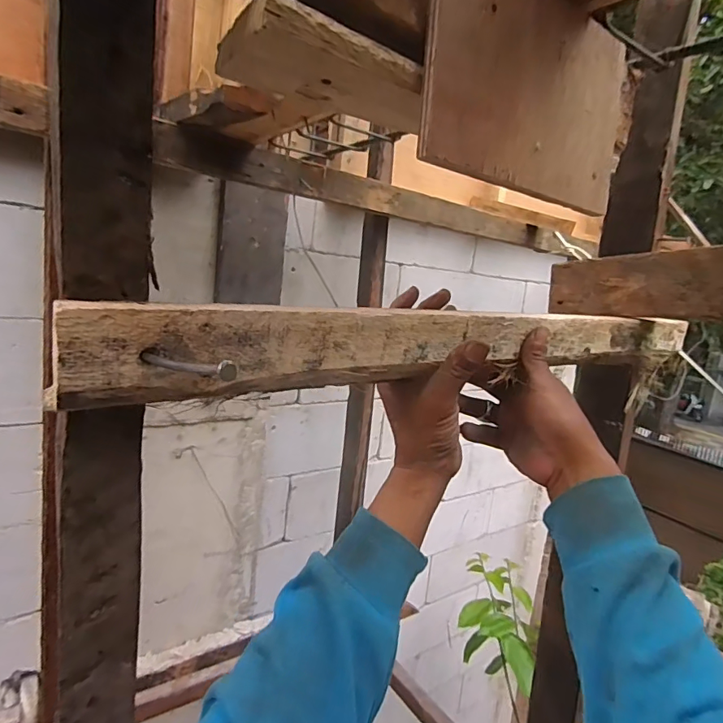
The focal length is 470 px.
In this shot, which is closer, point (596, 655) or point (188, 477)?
point (596, 655)

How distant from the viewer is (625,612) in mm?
295

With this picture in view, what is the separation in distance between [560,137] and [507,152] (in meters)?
0.064

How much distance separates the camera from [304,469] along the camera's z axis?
4.244 ft

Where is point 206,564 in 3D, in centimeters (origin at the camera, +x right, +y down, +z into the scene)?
(-37.6, 49.0, 116.0)

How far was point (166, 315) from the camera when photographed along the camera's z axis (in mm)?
231

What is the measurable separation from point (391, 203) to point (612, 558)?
2.708 ft

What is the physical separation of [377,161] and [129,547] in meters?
0.947

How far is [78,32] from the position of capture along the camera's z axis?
204mm

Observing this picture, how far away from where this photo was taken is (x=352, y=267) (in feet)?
4.089

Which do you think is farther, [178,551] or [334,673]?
[178,551]

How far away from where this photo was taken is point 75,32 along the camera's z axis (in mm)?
204

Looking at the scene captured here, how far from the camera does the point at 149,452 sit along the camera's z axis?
40.37 inches

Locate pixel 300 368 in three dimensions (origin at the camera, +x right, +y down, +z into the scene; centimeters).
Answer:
(-3.7, 0.4, 28.4)

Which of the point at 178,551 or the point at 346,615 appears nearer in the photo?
the point at 346,615

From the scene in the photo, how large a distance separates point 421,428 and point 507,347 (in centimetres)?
11.2

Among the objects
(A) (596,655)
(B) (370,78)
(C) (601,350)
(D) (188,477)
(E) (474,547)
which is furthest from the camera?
(E) (474,547)

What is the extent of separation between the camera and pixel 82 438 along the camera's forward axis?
25.1 centimetres

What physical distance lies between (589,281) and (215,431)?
868 mm

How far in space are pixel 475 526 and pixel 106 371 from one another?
176.8 cm

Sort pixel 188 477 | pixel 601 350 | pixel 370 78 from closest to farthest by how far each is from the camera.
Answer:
pixel 370 78
pixel 601 350
pixel 188 477

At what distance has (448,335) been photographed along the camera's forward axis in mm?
354

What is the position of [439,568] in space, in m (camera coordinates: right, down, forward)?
(0.280, 0.737, 1.703)
